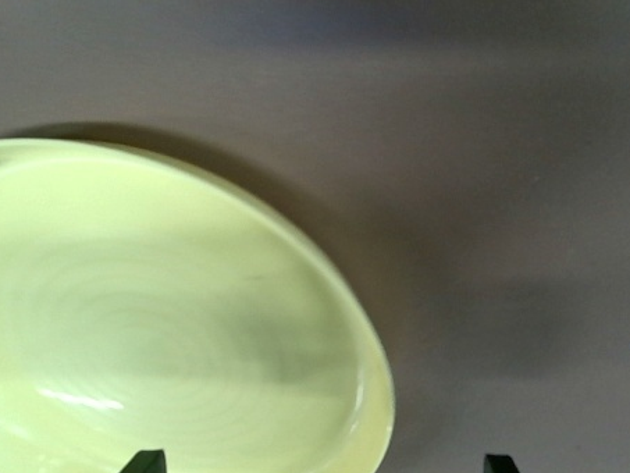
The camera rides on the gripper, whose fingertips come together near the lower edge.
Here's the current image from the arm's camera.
What lateral and vertical jog brings the TCP onto the line toward the yellow plate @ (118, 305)?
Options: left by 7.5 centimetres, down by 4.4 centimetres | left by 7.5 centimetres, up by 4.4 centimetres | right by 7.5 centimetres, down by 4.4 centimetres | right by 7.5 centimetres, up by 4.4 centimetres
Answer:
left by 7.5 centimetres, up by 4.4 centimetres
how far forward must the claw go to be level with the yellow plate
Options: 2.9 centimetres | 1.5 centimetres
Answer:
2.9 centimetres
